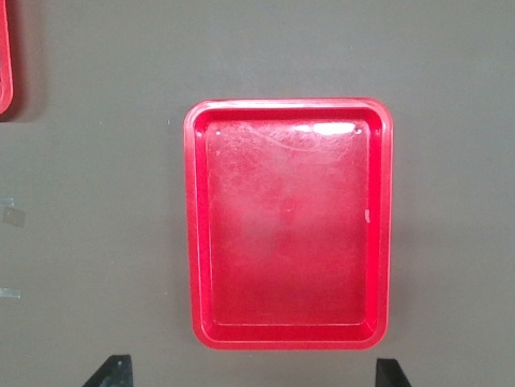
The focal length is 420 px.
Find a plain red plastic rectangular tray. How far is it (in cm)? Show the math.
Pixel: (288, 177)
Endpoints: (288, 100), (288, 348)
Apparent size = 348 - 100 = 248 px
Real size ~ 33.1 cm
Depth = focal length * real size / apparent size = 420 * 33.1 / 248 = 56.1 cm
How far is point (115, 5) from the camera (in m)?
0.536
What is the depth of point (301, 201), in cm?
56.6
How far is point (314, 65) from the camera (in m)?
0.541
